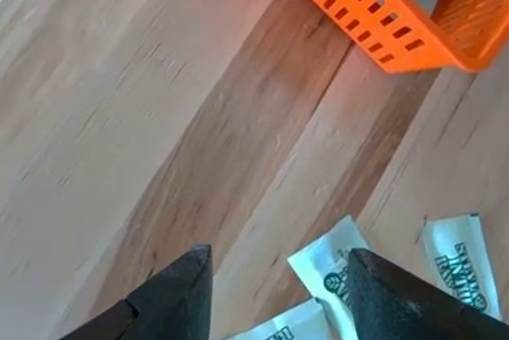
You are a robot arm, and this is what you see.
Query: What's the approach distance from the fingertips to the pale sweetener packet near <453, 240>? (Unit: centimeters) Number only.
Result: 9.5
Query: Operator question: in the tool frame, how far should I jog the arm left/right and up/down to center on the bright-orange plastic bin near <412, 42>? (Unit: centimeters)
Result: right 5.4 / up 5.4
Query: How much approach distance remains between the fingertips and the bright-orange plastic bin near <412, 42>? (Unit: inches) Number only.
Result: 3.3
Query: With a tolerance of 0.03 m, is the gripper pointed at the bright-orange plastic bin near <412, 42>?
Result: no
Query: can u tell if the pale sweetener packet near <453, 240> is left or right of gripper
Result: right
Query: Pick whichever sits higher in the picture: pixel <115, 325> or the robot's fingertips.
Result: the robot's fingertips
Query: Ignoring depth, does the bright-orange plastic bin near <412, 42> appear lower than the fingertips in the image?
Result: no
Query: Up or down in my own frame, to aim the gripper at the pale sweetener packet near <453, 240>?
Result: down
